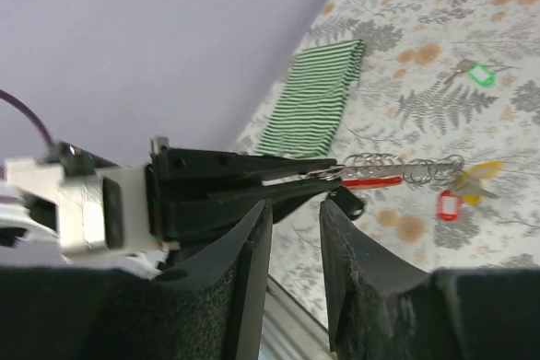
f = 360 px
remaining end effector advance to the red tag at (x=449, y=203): 7.3 in.
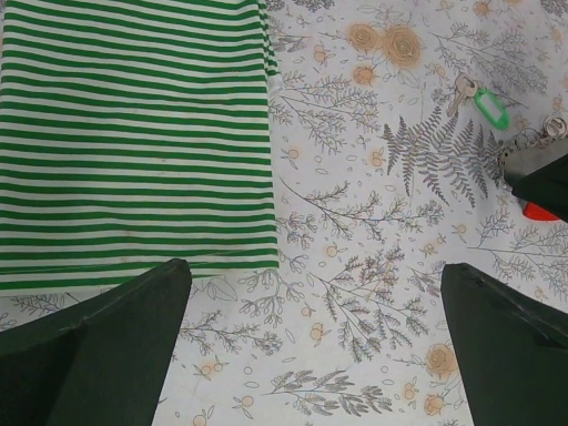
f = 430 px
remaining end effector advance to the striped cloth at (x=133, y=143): 6.6 in.
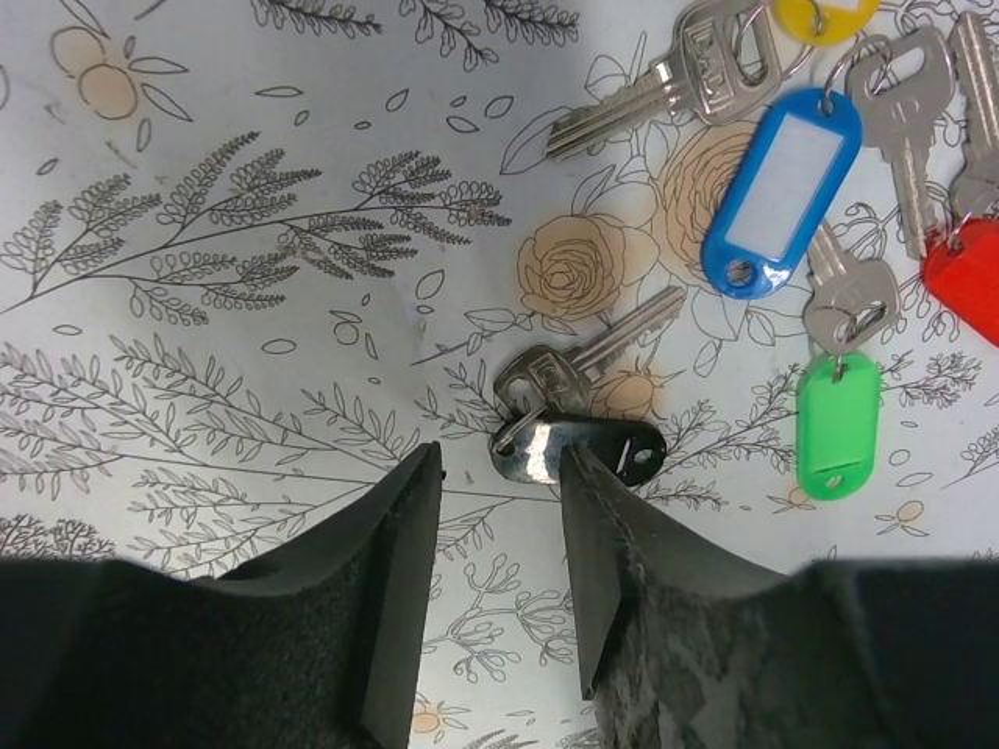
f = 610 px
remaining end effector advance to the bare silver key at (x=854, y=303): 1.4 in.
